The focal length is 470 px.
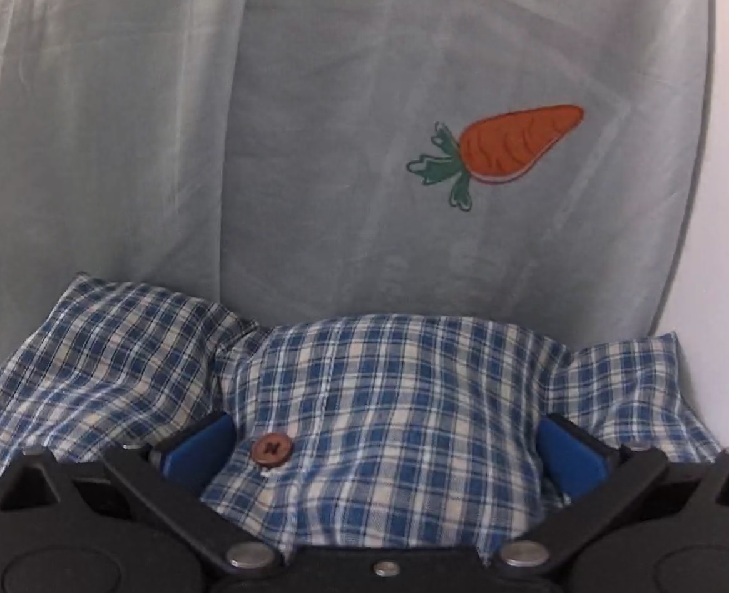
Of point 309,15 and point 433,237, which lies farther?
point 433,237

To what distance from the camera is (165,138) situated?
346 millimetres

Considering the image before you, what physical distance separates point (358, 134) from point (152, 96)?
0.174 metres

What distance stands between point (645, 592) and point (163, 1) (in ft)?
1.368

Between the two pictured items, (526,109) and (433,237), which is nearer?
(526,109)

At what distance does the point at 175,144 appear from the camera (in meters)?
0.349

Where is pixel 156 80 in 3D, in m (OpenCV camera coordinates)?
(-0.171, -0.174, 0.322)

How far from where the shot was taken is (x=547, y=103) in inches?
13.12

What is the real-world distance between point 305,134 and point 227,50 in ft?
0.312

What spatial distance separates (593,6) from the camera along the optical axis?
0.950ft

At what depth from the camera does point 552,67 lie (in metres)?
0.320

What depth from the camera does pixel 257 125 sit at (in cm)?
34.9

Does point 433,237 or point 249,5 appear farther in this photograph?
point 433,237

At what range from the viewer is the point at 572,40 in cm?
30.6

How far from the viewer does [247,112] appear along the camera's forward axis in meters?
0.344

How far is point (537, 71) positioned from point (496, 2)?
0.215ft

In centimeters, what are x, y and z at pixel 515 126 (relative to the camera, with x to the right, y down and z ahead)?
(12.1, -13.8, 34.4)
